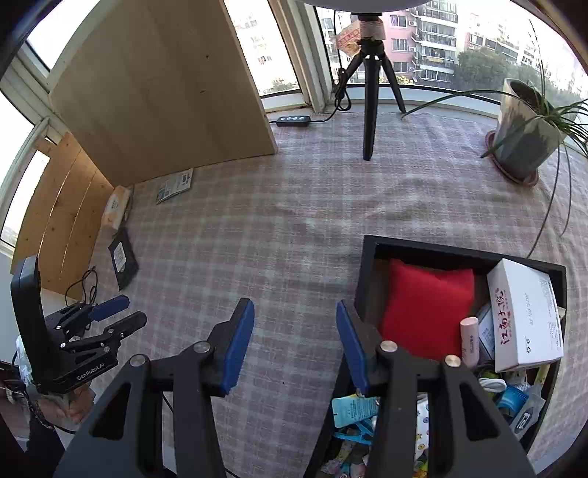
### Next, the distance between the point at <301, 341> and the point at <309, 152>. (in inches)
10.6 inches

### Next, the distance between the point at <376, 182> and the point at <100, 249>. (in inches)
24.3 inches

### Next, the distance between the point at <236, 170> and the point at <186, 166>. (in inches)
4.7 inches

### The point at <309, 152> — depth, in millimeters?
330 millimeters

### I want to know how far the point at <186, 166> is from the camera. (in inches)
15.2 inches

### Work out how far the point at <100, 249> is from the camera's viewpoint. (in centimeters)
41.3 centimeters

